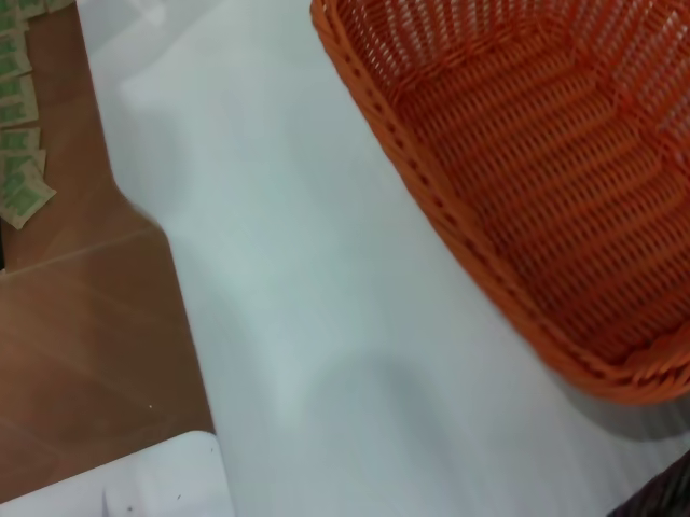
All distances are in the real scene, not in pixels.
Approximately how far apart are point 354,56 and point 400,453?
21.4 cm

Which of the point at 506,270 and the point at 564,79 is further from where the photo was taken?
the point at 564,79

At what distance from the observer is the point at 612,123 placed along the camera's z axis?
16.63 inches

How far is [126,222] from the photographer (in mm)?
425

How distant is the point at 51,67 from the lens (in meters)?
0.49

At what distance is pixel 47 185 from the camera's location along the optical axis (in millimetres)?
443

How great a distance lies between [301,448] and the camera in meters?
0.35

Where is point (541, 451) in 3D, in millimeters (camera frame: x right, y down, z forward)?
(98, 99, 339)

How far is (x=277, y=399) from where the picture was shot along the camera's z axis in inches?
14.31

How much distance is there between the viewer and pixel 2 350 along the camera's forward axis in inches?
15.33

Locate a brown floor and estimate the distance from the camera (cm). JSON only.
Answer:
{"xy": [76, 355], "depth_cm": 38.5}

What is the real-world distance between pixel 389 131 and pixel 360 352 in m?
0.12

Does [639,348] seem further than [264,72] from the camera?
No

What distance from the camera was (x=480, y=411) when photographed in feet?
1.15

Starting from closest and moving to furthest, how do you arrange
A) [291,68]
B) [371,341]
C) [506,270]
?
[506,270] → [371,341] → [291,68]

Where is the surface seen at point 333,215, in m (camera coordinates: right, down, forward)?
(-0.012, -0.028, 0.413)

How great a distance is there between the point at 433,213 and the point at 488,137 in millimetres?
128

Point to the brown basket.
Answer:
(660, 498)

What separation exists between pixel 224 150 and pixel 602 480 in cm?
30.4
